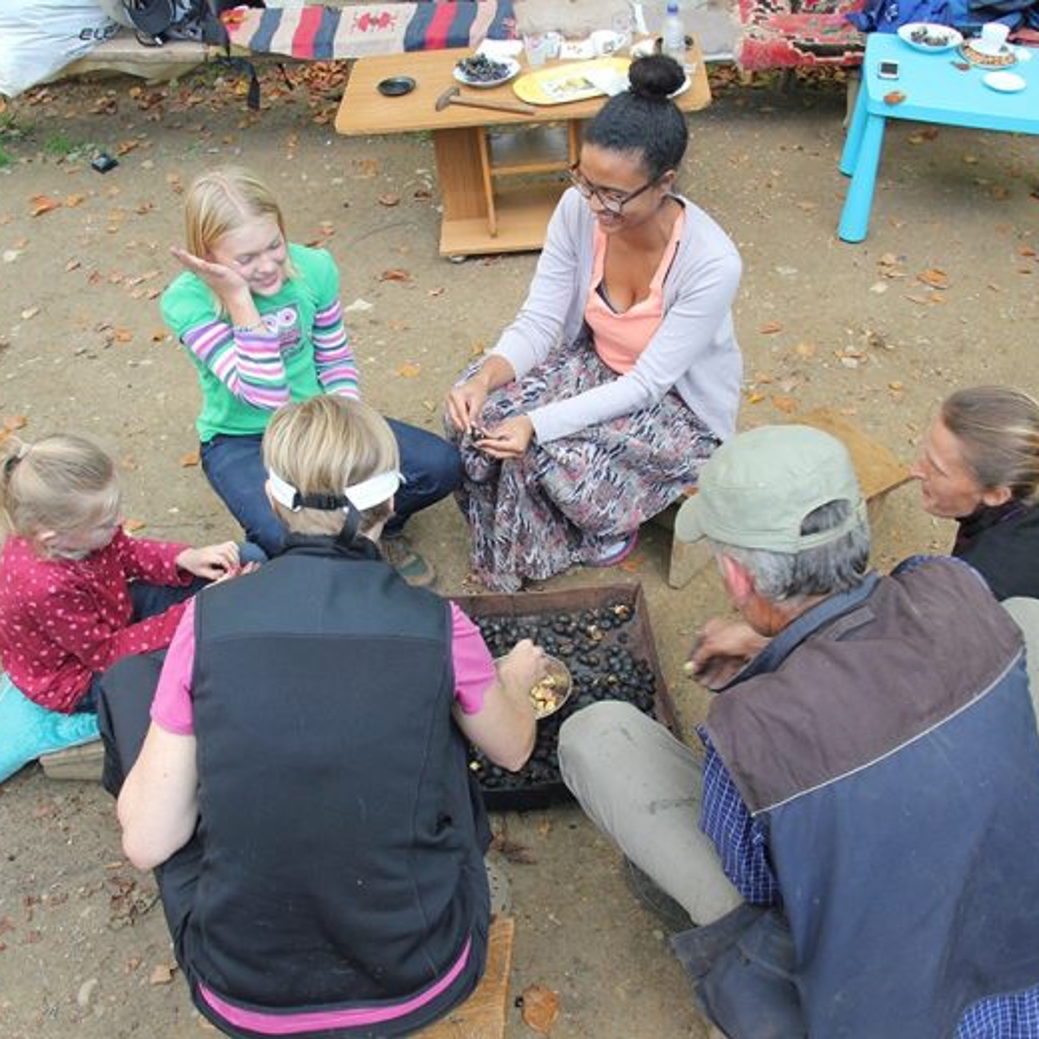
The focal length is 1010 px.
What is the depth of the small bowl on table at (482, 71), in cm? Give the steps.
Edge pixels: (454, 66), (515, 78)
Real size ≈ 34.9 cm
Apparent size = √((515 − 454)² + (78 − 66)²) = 62 px
Depth = focal length × real size / apparent size = 1010 × 34.9 / 62 = 568.5 cm
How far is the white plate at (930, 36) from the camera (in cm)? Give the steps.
Edge pixels: (896, 33), (963, 43)
Real size ≈ 39.1 cm
Apparent size = √((963 − 896)² + (43 − 33)²) = 68 px
Depth = focal length × real size / apparent size = 1010 × 39.1 / 68 = 580.8 cm
